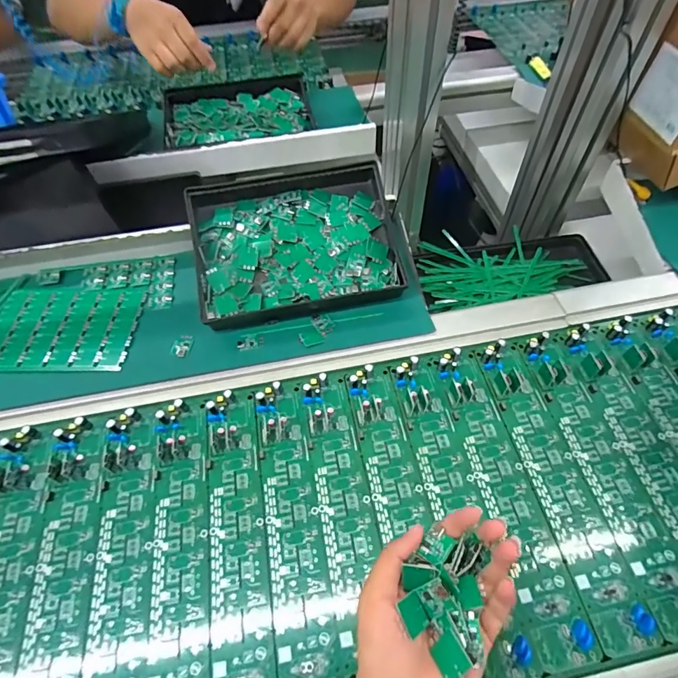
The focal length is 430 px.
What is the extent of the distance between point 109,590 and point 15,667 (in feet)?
0.250

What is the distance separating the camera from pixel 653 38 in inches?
18.44

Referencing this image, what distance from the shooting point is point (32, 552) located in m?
0.376

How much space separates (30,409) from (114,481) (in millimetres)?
123

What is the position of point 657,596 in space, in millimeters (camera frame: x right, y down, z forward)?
(253, 205, 335)

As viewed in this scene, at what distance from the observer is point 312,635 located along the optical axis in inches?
13.04

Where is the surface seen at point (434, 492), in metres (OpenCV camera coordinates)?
(0.087, 0.139, 0.388)

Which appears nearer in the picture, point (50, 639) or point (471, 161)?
point (50, 639)

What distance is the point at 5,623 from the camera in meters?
0.346

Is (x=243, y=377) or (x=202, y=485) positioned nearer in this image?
(x=202, y=485)

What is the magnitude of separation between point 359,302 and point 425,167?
20.6cm

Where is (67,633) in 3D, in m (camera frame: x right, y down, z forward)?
(-0.214, 0.233, 0.340)

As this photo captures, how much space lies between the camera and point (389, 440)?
0.418m

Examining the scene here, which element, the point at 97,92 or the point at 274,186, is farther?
the point at 97,92

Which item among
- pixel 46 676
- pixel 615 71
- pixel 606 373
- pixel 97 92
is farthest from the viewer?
pixel 97 92

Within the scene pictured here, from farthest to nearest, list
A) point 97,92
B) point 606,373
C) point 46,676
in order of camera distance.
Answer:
point 97,92 → point 606,373 → point 46,676

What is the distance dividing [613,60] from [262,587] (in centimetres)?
65.8

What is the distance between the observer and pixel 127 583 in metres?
0.359

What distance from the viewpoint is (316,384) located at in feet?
1.471

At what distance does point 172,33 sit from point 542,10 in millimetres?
826

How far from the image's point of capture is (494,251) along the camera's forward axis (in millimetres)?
677

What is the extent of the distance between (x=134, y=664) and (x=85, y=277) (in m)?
0.422

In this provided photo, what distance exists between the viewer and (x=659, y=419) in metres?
0.419
